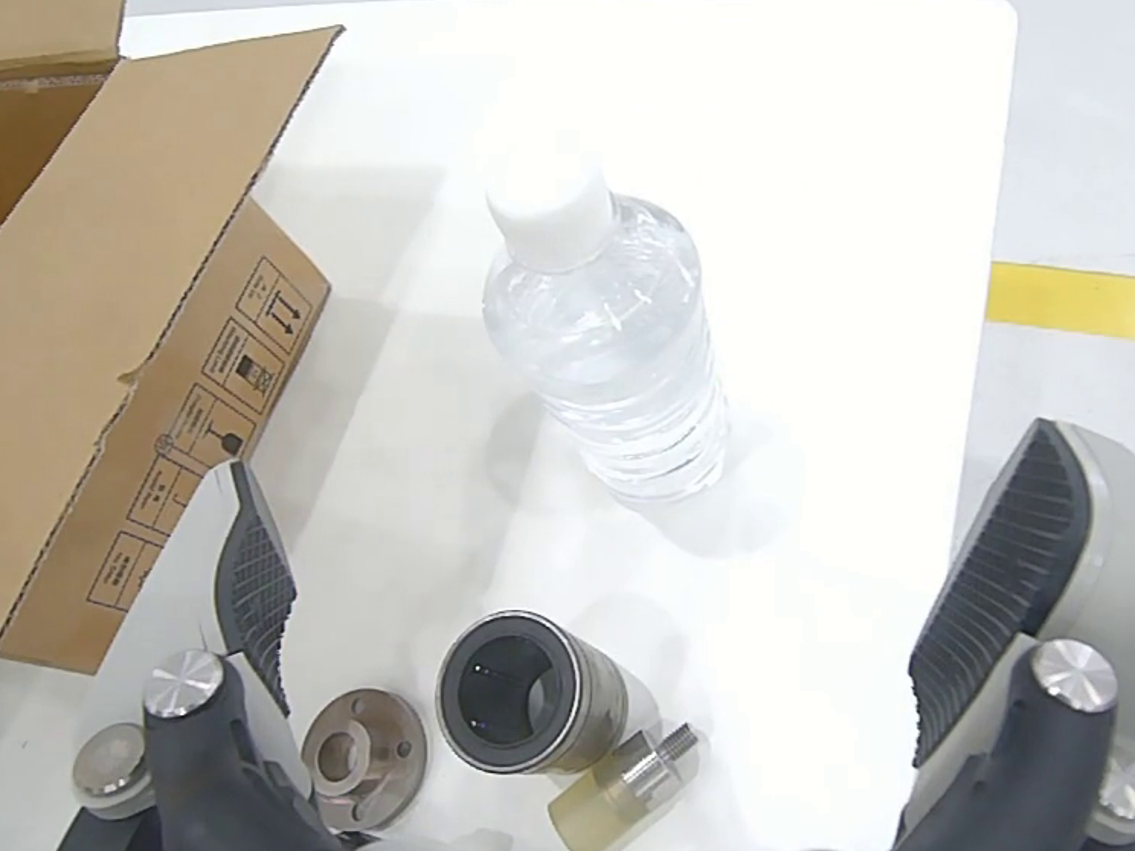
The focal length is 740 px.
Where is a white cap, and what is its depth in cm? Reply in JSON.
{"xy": [549, 208], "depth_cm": 17.3}
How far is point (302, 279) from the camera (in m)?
0.41
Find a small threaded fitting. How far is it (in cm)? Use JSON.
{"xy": [629, 781], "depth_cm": 25.7}
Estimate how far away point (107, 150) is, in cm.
26.5
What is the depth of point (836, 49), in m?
0.41
